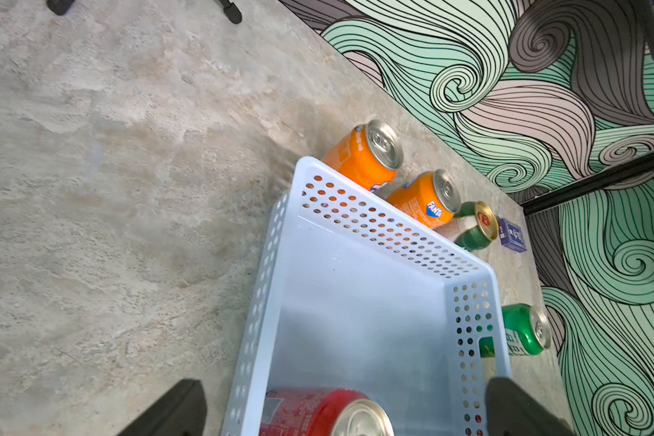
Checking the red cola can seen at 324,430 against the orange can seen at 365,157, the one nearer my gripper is the red cola can.
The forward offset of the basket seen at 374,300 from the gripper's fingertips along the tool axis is 231 millimeters.
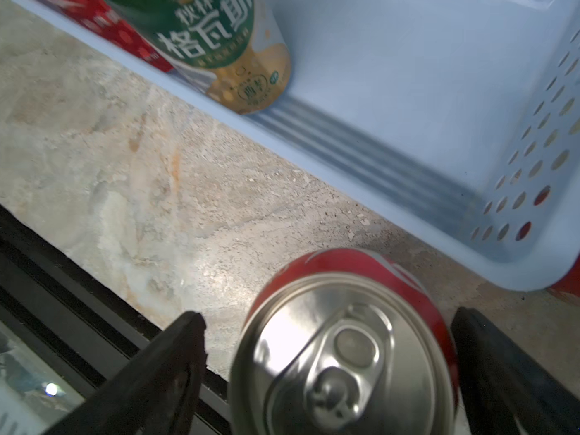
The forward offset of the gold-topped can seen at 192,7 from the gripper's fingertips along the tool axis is 72 millimeters.
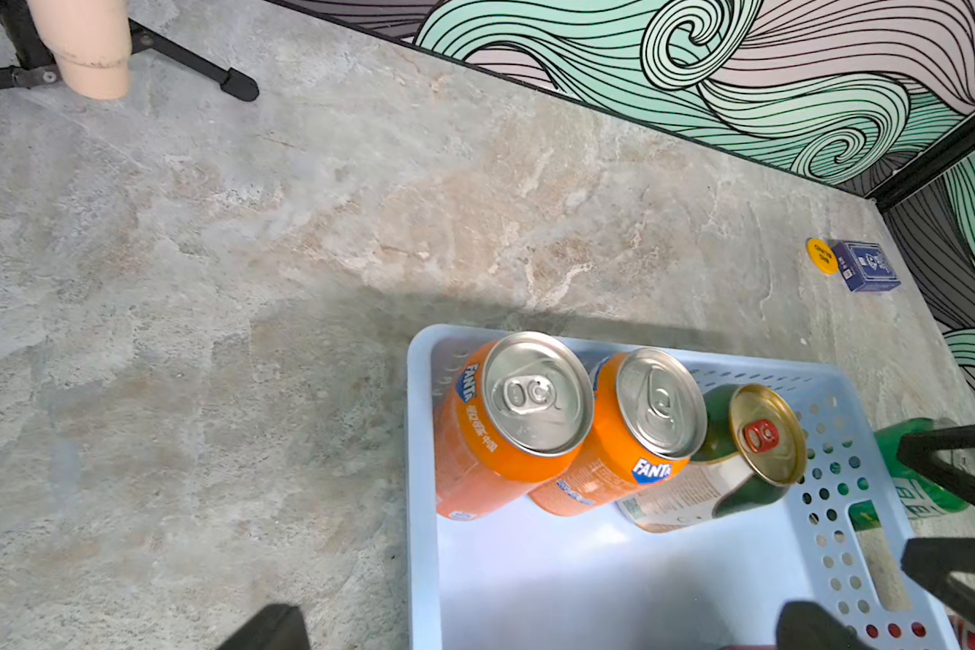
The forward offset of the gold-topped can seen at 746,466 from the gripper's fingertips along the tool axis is 138 millimeters.
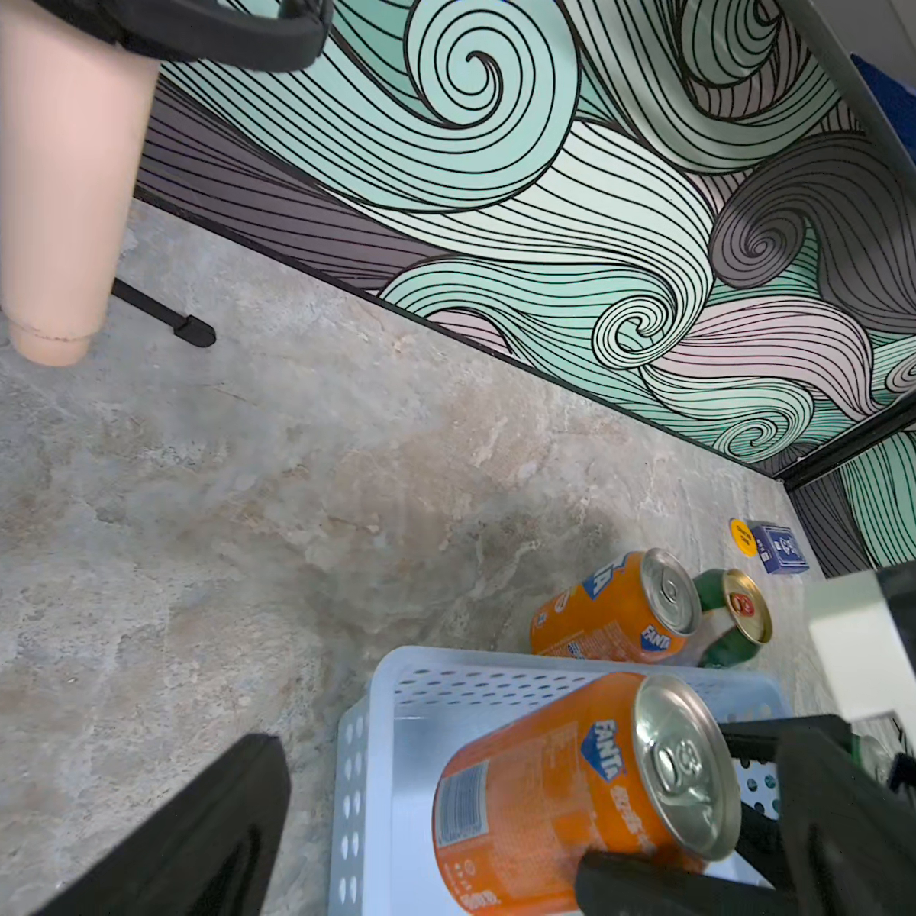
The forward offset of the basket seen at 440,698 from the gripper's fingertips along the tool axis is 138 millimeters.
